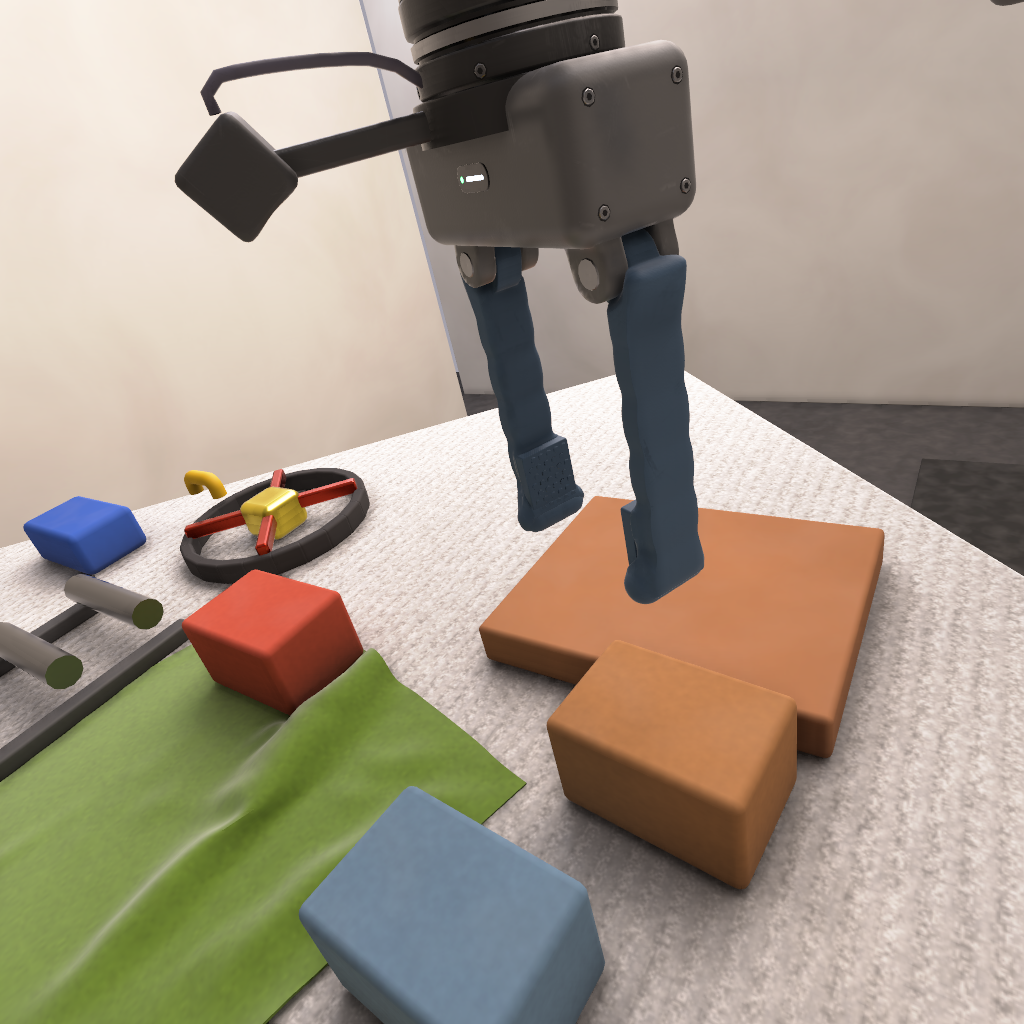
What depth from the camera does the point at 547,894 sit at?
253mm

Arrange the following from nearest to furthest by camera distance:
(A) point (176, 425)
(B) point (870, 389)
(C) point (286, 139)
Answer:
(A) point (176, 425)
(C) point (286, 139)
(B) point (870, 389)

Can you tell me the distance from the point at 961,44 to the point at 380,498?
1947 millimetres

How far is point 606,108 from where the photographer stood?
0.169 meters

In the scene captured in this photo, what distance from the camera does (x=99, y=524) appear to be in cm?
69.7

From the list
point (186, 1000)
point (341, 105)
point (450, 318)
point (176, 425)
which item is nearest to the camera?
point (186, 1000)

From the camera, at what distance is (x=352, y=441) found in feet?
6.326

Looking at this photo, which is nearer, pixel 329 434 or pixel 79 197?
pixel 79 197

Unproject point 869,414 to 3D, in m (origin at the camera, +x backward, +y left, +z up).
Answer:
(-2.161, -1.159, 0.316)

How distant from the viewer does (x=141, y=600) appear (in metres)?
0.542

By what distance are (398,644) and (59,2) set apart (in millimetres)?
1465

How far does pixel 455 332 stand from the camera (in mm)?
2996

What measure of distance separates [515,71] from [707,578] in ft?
1.097

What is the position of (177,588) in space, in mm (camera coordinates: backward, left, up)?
(-641, 322, -74)

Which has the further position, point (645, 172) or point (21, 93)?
point (21, 93)

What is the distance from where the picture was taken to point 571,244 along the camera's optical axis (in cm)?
18.5

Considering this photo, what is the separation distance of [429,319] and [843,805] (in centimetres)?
201.2

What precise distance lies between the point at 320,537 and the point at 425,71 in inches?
19.32

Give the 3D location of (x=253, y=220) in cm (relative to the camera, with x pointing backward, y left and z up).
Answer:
(-18.3, 7.1, 8.0)

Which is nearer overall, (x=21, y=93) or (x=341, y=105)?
(x=21, y=93)

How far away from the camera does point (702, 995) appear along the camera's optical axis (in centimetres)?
26.6

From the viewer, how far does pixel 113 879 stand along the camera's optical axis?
0.371 meters

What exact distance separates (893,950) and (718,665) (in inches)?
5.69
